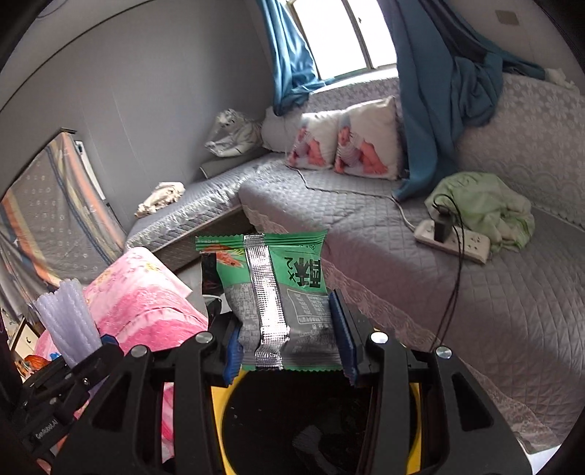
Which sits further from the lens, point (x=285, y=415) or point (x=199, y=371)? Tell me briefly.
As for point (x=199, y=371) and point (x=285, y=415), the farther away is point (x=285, y=415).

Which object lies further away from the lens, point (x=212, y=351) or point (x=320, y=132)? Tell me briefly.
Measured from the camera, the farther of point (x=212, y=351) and point (x=320, y=132) is point (x=320, y=132).

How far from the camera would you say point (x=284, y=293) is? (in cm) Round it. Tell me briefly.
Relative to the camera, point (x=284, y=293) sits at a depth of 10 cm.

